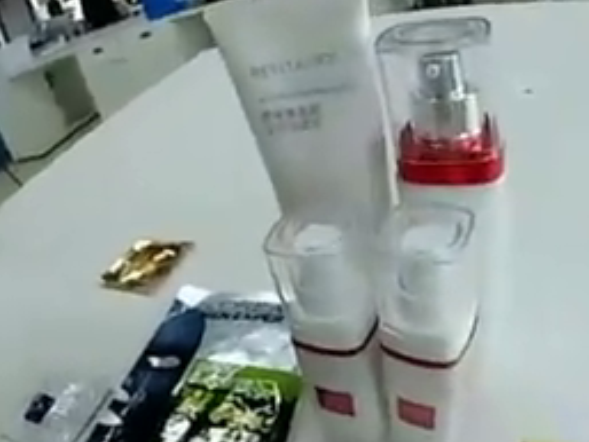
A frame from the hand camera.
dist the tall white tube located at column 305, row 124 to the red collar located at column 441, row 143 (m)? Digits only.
0.051
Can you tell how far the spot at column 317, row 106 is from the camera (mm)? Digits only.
174
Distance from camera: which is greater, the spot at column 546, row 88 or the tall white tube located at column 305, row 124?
spot at column 546, row 88
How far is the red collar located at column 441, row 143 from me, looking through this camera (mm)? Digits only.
156
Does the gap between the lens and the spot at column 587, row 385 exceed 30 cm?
No
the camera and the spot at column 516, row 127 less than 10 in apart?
No
